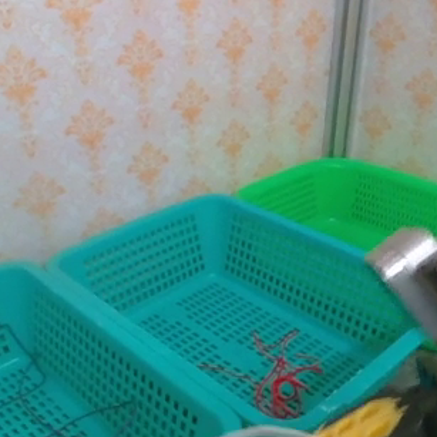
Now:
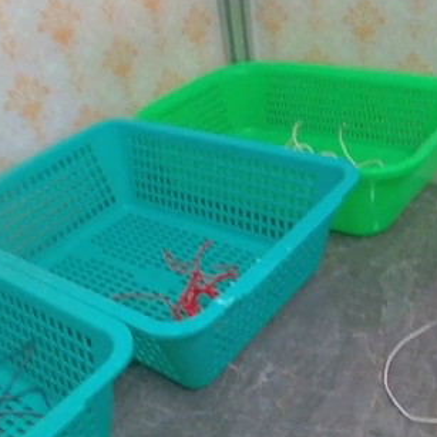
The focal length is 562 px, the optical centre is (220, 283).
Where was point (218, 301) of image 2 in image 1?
[321, 405]
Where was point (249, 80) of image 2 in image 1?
[342, 175]
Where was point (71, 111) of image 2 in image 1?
[182, 180]
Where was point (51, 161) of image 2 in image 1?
[158, 225]
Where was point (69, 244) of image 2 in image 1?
[157, 302]
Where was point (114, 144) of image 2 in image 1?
[215, 217]
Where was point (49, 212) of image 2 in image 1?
[146, 271]
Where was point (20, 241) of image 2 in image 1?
[116, 293]
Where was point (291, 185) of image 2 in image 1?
[383, 295]
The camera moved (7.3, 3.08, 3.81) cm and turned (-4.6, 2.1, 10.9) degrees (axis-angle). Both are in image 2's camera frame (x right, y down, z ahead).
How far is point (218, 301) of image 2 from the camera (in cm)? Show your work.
Same point in image 1: (321, 405)
Lens distortion: small
Without the rotation = (321, 405) rotated by (4.6, -2.1, -10.9) degrees = (315, 339)
Parallax in x = 315 - 218 = 97 px
Pixels from centre = 315 - 220 = 95 px
Depth = (focal length × move right - pixels from centre × move ahead) / parallax = (562 × 7.3 - 95 × 3.81) / 97 = (4102.6 - 361.95) / 97 = 3740.65 / 97 = 38.6 cm
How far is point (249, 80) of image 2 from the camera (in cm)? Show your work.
Same point in image 1: (342, 175)
Lens distortion: small
Without the rotation = (342, 175) rotated by (4.6, -2.1, -10.9) degrees = (296, 109)
Parallax in x = 296 - 249 = 47 px
Pixels from centre = 296 - 220 = 76 px
Depth = (focal length × move right - pixels from centre × move ahead) / parallax = (562 × 7.3 - 76 × 3.81) / 47 = (4102.6 - 289.56) / 47 = 3813.04 / 47 = 81.1 cm
